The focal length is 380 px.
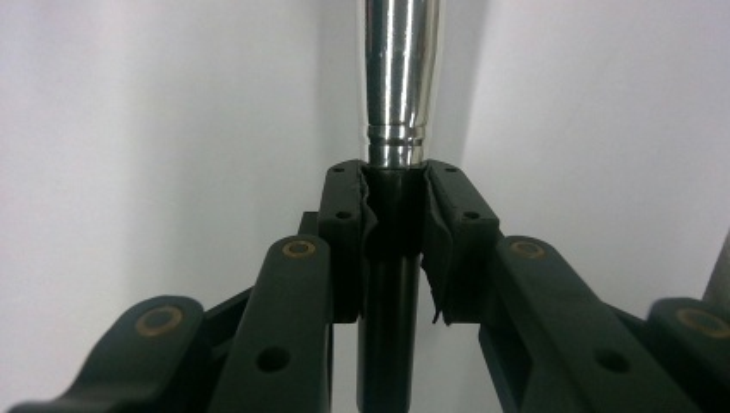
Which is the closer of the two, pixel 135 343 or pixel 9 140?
pixel 135 343

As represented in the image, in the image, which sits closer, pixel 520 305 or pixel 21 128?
pixel 520 305

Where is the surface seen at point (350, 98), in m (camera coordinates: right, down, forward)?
(-0.005, -0.037, 0.127)

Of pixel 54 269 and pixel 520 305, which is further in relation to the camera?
pixel 54 269

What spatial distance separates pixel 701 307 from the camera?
6.1 cm

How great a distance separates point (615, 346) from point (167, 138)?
13.9cm

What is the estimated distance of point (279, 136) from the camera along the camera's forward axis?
0.13 metres

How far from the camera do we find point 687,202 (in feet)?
0.43

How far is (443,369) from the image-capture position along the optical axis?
147 mm

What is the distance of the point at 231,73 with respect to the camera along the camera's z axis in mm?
127

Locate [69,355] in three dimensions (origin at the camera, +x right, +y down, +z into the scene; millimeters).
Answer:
(-121, 61, 152)

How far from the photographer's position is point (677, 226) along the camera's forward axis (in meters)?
0.13

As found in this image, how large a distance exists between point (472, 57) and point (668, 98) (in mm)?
67

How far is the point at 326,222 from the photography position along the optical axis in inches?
3.12

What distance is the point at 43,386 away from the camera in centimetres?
15.5

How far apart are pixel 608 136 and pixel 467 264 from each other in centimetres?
8.6

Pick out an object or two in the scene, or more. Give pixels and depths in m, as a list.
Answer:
- silver ferrule [396, 78]: 0.087 m

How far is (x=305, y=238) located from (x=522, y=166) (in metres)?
0.09
